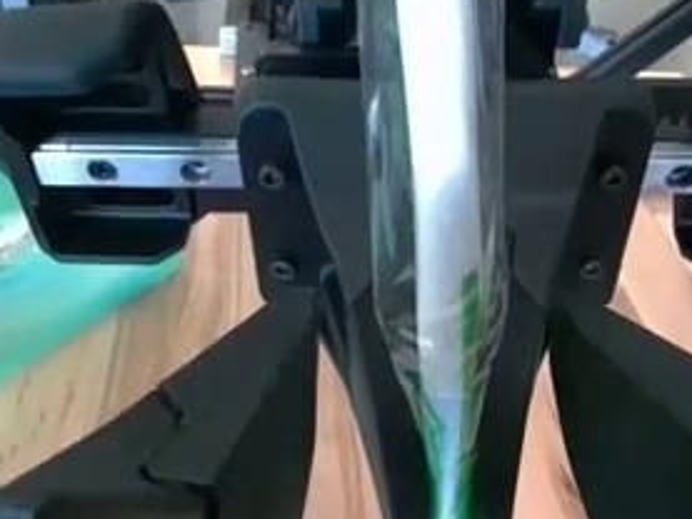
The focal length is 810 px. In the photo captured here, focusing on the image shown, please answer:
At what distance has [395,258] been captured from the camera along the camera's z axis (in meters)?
0.101

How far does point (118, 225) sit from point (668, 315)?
379 millimetres

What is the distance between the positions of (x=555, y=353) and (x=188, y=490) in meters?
0.060

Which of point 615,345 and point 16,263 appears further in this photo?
point 16,263

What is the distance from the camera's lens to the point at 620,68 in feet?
1.828

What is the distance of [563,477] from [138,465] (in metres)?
0.351

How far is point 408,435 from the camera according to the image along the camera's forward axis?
0.116 meters

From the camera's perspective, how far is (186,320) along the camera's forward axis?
1.448 ft

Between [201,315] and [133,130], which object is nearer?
[133,130]

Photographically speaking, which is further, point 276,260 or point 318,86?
point 276,260

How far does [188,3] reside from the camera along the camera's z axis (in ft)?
8.295

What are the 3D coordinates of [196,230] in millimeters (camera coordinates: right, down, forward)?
(-92, -18, 502)

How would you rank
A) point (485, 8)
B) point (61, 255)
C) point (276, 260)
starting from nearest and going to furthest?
point (485, 8)
point (276, 260)
point (61, 255)

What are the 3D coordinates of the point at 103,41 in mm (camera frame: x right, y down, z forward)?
(-48, -43, 157)

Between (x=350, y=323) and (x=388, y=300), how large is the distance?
0.078 feet

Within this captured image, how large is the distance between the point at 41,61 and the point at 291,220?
0.057 m

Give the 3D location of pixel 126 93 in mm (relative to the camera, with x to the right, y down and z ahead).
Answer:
(-47, -35, 171)

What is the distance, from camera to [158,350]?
0.423m

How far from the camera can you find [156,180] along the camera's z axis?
0.579 feet

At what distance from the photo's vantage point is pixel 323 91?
148 millimetres

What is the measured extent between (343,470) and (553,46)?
255mm

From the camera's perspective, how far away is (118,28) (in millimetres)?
159

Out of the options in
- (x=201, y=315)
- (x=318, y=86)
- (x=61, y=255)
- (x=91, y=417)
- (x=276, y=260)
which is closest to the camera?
(x=318, y=86)
